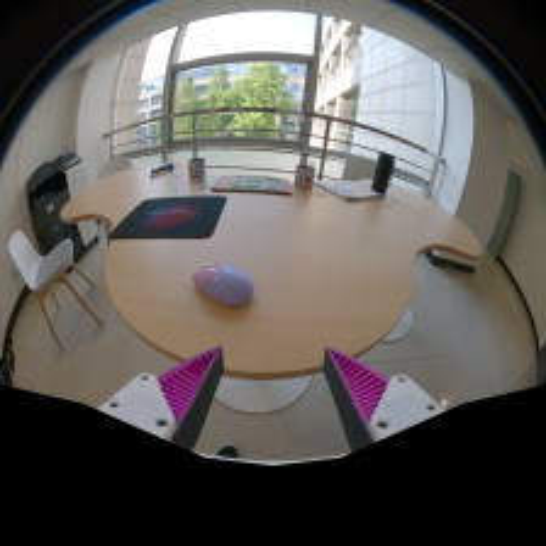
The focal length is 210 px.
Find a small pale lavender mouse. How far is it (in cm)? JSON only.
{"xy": [230, 286], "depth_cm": 29.9}
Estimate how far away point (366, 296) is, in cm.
34.4
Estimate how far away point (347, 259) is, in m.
0.42
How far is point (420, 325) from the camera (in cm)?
123.3
